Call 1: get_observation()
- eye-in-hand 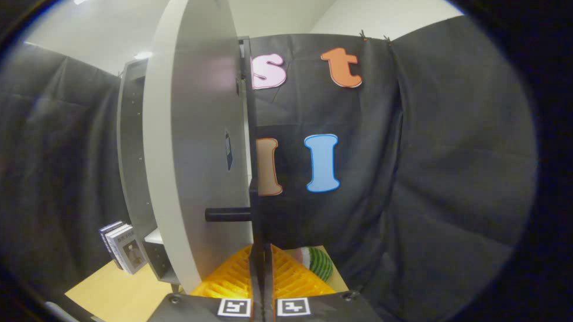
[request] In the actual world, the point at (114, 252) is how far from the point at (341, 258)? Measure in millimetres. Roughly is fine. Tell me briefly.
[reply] About 1223 mm.
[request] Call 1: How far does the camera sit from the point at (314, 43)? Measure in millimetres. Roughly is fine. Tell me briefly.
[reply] Close to 811 mm.
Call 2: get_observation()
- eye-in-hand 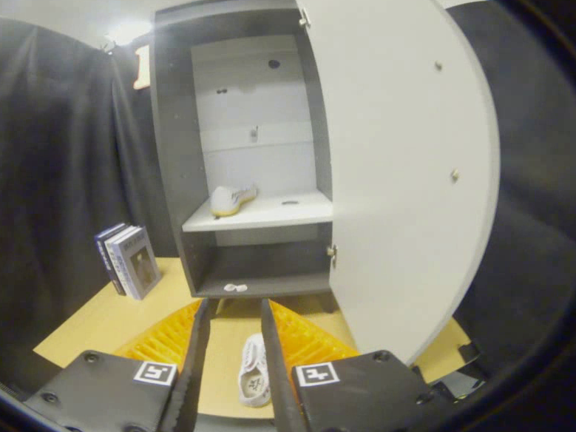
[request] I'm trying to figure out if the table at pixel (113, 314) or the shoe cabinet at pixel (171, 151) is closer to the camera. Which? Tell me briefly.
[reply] Should be the shoe cabinet.
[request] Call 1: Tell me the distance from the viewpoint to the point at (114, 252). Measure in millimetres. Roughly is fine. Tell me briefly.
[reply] About 474 mm from the camera.
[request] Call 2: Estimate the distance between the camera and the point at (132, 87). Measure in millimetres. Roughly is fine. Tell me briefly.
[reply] Looks like 846 mm.
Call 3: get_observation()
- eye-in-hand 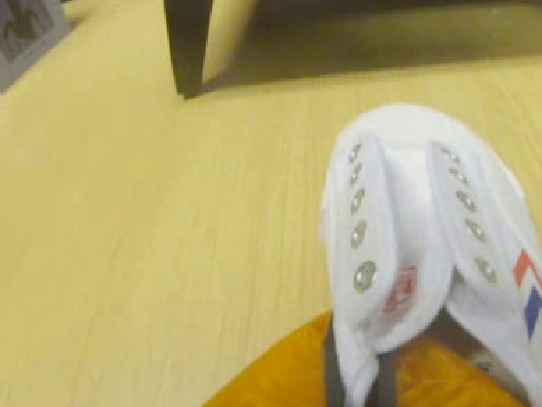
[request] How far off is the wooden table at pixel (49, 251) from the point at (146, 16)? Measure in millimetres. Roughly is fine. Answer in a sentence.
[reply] It's about 375 mm.
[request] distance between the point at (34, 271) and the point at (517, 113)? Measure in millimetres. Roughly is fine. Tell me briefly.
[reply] 326 mm
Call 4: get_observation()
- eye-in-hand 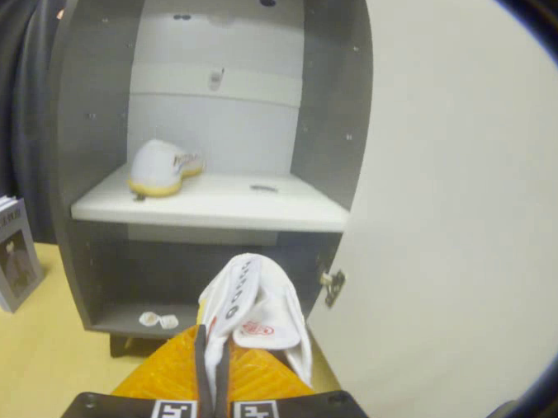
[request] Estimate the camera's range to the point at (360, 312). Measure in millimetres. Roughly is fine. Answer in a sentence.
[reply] The point at (360, 312) sits about 296 mm away.
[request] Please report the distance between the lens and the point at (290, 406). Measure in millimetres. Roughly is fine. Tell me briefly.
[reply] Somewhere near 62 mm.
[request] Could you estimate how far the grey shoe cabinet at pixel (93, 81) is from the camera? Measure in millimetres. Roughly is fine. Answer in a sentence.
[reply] It's 245 mm away.
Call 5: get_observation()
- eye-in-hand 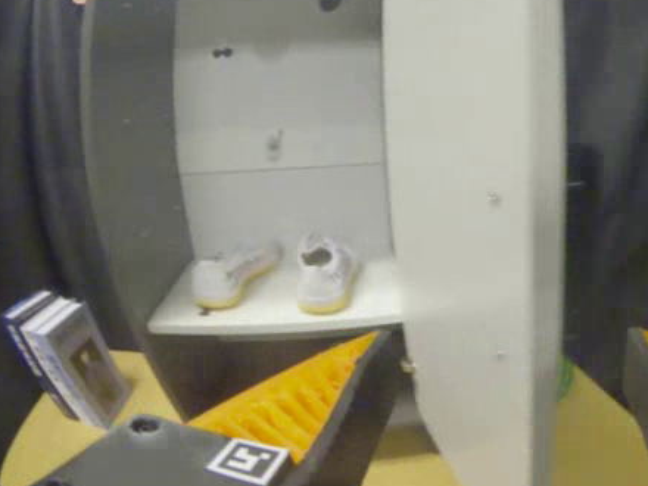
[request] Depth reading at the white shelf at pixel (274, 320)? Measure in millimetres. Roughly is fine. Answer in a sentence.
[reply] The camera is 615 mm from the white shelf at pixel (274, 320).
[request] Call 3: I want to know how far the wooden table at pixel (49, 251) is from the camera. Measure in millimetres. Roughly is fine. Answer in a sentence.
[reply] It's 263 mm away.
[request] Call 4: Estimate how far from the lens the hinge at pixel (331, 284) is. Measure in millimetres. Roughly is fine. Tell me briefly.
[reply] 359 mm, roughly.
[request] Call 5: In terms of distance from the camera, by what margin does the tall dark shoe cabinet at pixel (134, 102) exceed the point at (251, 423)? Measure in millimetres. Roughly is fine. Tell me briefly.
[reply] Roughly 497 mm.
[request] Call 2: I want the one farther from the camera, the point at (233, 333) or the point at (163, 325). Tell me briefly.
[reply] The point at (233, 333), I'd say.
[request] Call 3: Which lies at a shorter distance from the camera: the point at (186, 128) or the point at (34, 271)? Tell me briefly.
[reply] Going with the point at (34, 271).
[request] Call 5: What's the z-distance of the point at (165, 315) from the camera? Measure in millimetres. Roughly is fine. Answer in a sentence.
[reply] It's 624 mm away.
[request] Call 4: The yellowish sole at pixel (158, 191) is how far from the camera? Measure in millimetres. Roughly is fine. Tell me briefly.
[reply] Close to 298 mm.
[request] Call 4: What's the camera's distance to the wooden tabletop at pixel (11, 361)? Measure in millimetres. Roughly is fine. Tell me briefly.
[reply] Approximately 212 mm.
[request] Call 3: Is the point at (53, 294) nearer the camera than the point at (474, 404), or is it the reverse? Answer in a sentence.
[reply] The point at (474, 404) sits closer.
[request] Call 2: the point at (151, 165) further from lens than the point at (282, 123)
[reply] Yes
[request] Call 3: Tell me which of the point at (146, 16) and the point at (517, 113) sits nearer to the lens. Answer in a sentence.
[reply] Pretty sure it's the point at (517, 113).
